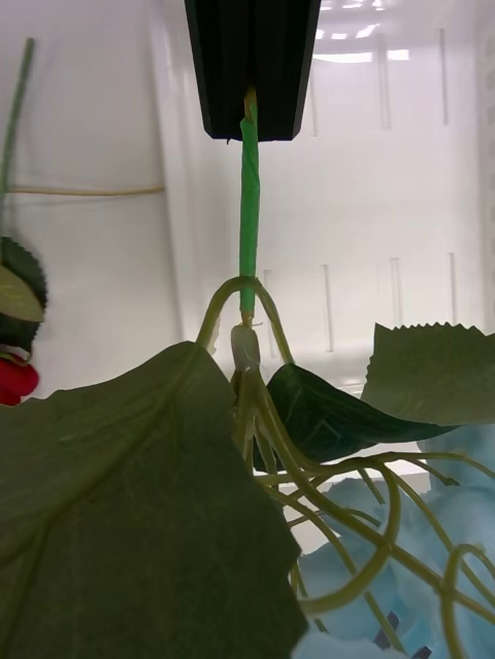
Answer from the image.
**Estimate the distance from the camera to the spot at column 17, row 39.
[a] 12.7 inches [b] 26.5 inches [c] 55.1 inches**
[a]

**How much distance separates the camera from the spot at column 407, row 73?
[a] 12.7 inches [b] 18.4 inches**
[a]

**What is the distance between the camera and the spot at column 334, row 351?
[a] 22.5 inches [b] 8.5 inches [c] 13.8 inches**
[c]

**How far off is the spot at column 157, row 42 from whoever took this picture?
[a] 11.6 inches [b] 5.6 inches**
[a]

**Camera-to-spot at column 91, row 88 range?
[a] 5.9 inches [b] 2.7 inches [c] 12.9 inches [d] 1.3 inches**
[c]

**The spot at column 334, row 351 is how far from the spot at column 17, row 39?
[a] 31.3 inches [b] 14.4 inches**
[b]

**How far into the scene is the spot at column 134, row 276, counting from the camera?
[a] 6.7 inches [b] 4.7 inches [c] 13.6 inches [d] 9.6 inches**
[c]

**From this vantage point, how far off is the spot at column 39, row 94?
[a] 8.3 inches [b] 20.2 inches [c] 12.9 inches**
[c]

